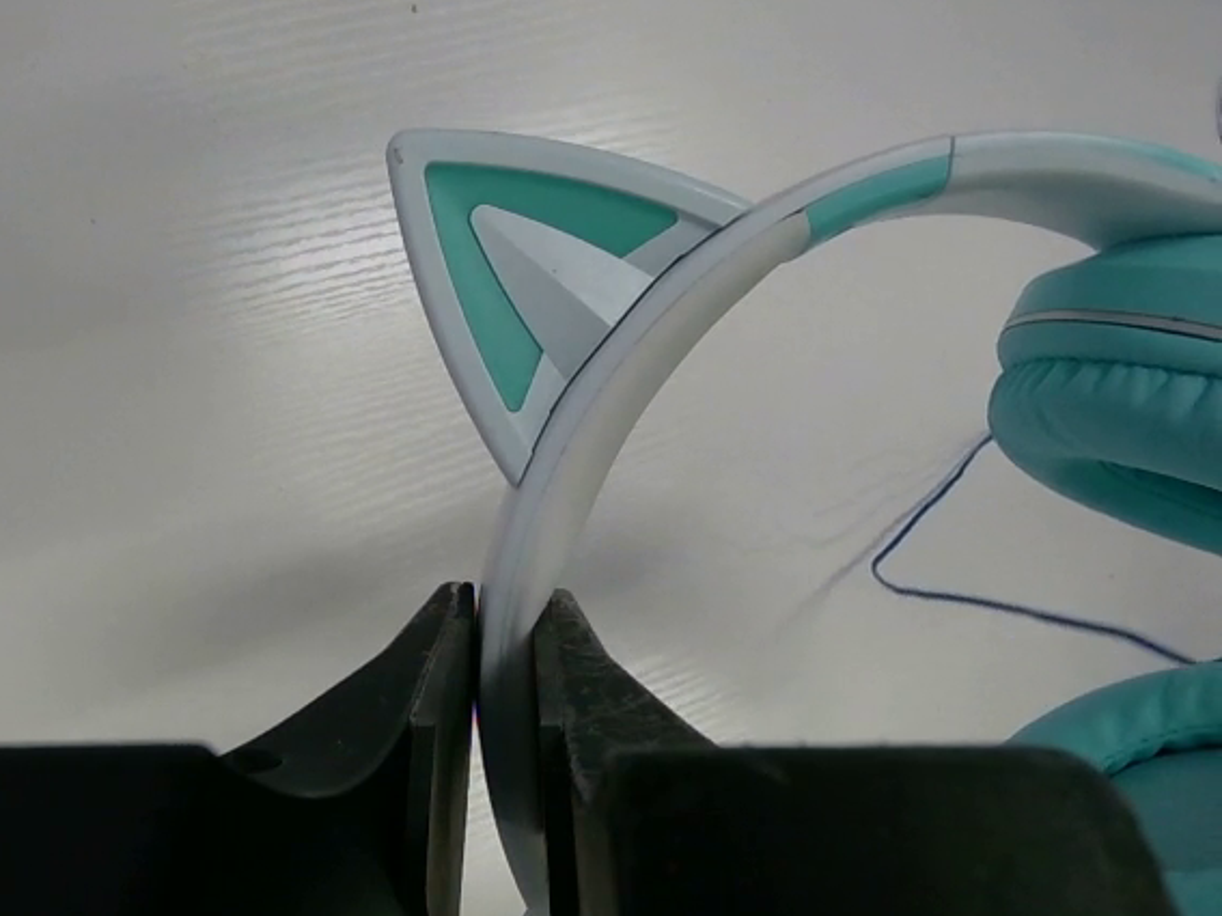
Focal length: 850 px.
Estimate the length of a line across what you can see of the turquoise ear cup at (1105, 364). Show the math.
Real size ≈ 4.5 cm
Edges: (1105, 251), (1105, 514)
Size in the image = 514 - 251 = 263 px
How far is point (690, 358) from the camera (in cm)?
33.1
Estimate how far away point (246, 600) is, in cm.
27.7
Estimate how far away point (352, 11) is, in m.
0.285
